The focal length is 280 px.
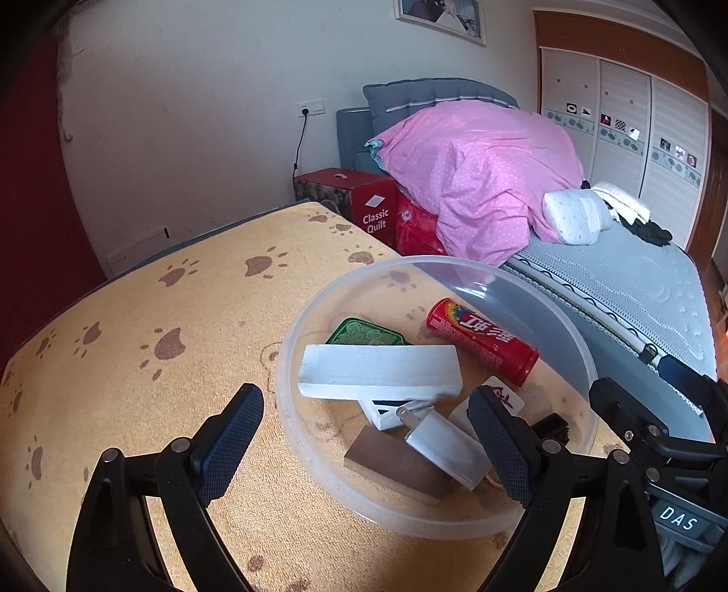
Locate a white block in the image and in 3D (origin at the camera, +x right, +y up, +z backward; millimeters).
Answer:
(377, 371), at (7, -34, -151)

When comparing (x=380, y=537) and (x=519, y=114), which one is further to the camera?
(x=519, y=114)

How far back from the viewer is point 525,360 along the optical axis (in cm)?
16.9

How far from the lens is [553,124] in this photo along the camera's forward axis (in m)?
1.371

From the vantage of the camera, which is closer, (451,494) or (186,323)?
(451,494)

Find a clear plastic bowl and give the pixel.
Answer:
(291, 345)

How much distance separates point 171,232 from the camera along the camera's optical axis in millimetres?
1211

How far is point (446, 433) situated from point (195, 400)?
0.183 metres

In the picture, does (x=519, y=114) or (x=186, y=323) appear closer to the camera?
(x=186, y=323)

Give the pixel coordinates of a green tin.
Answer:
(359,329)

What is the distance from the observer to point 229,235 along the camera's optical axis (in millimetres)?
390

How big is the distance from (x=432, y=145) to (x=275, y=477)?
128.2 cm

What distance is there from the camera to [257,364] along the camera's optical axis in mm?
210

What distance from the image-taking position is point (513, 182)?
84.6cm

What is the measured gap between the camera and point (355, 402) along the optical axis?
18.6cm

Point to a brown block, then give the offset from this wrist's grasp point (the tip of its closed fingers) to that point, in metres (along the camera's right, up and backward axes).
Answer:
[396, 469], offset (0.017, -0.051, -0.003)

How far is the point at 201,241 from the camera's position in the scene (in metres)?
0.385

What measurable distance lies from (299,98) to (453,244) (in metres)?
1.165

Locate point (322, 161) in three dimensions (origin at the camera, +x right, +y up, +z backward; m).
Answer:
(-0.248, 0.881, -1.493)

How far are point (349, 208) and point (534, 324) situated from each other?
1085mm

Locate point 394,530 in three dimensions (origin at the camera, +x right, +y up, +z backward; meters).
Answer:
(0.013, -0.099, -0.098)

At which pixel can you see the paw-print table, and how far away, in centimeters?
[136, 345], 22.2 centimeters

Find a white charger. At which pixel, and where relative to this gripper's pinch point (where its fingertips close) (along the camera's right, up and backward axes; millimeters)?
(446, 444), offset (39, -29, 12)
